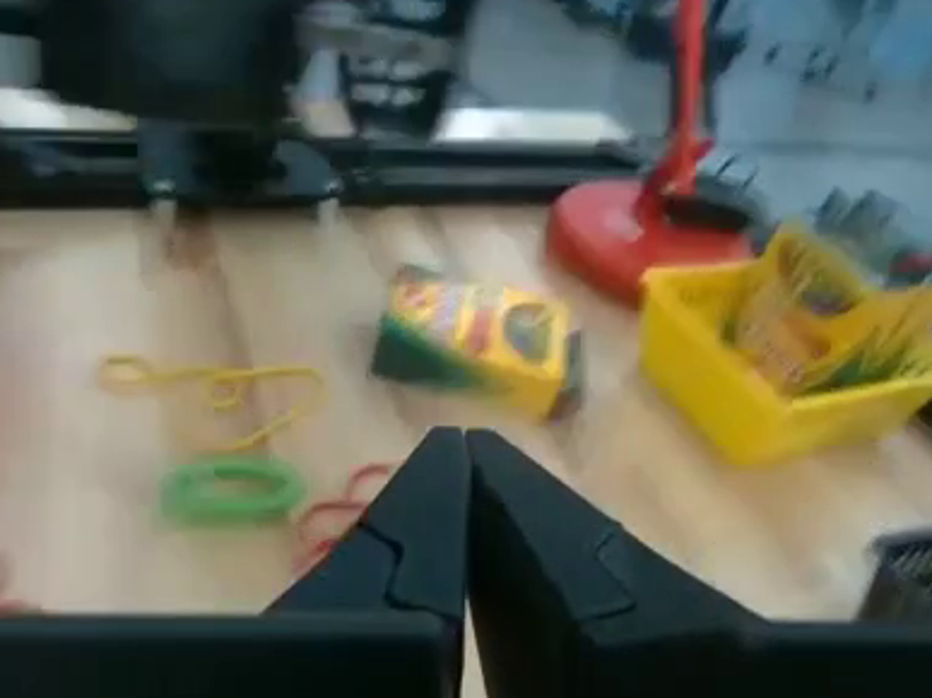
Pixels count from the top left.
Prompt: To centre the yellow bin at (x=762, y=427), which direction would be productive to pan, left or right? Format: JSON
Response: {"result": "right"}

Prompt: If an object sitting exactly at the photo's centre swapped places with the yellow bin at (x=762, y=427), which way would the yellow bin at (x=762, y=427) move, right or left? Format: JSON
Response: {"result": "left"}

